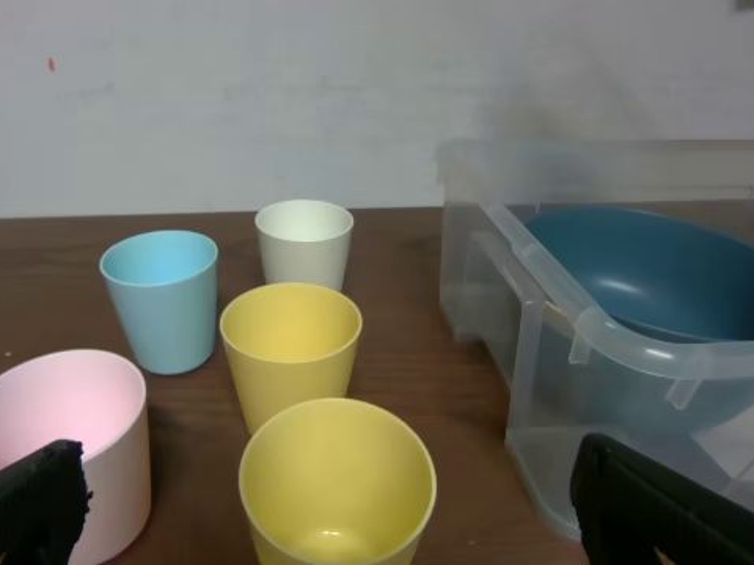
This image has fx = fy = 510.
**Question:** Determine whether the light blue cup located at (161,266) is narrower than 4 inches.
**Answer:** yep

